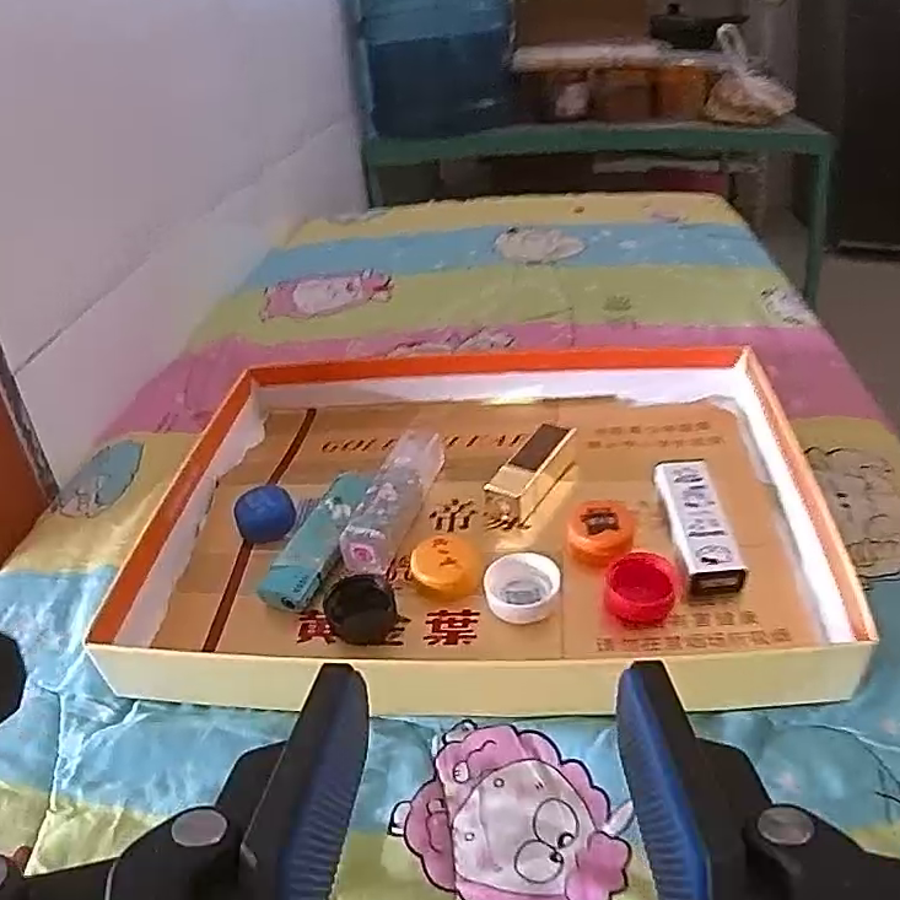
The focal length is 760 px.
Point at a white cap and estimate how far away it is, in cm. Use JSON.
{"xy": [522, 588], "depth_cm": 30.6}
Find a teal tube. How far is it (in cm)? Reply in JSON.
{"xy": [311, 545], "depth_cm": 32.6}
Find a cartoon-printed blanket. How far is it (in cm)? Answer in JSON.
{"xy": [544, 871], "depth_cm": 21.3}
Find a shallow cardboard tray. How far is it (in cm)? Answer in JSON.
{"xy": [808, 490], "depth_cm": 31.0}
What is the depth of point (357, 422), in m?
0.43
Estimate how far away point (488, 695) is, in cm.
25.3
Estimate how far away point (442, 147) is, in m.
1.17
